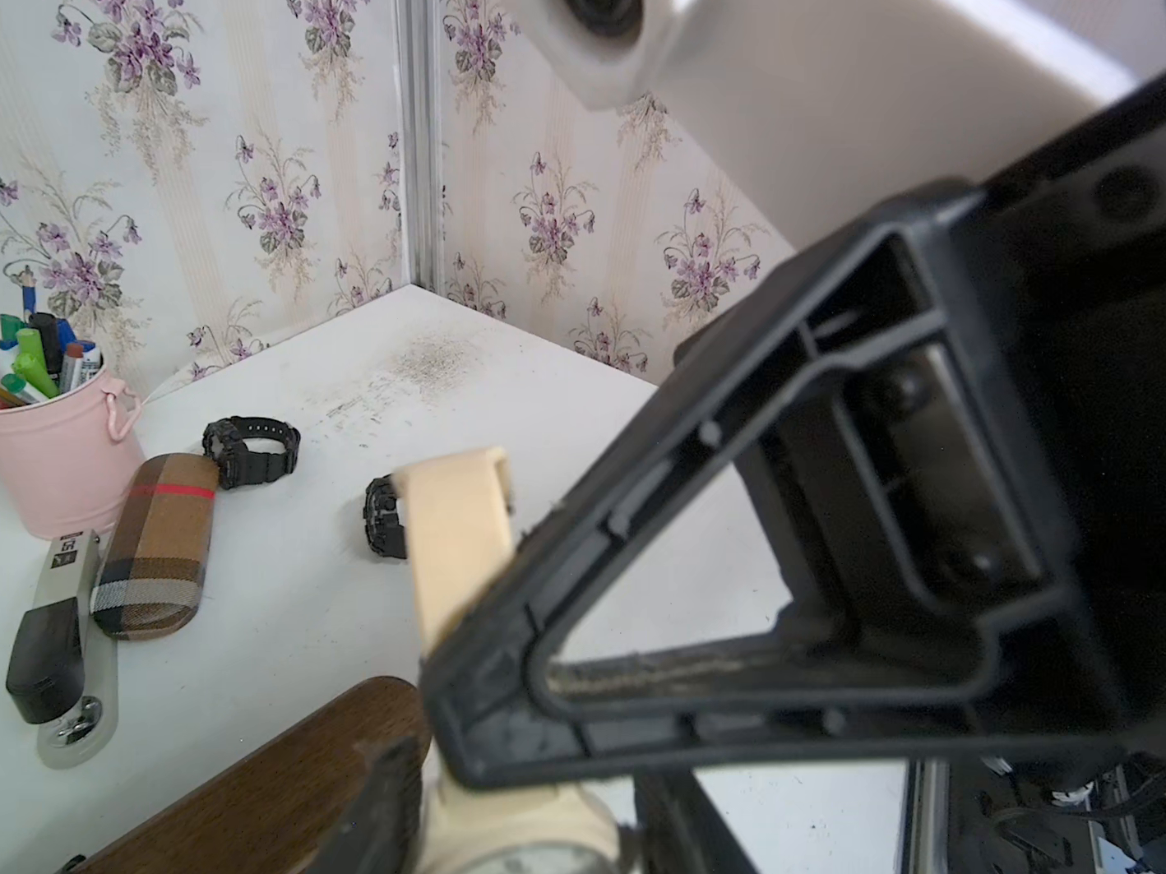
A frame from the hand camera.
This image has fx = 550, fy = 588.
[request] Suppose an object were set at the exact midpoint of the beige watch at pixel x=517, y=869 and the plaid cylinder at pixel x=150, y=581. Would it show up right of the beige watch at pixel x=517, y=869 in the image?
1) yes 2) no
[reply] 2)
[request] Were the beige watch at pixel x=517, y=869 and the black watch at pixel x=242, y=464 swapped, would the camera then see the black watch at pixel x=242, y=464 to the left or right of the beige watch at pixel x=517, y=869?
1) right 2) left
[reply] 1)
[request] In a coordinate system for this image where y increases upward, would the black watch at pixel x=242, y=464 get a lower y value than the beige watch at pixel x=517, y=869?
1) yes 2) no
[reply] 2)
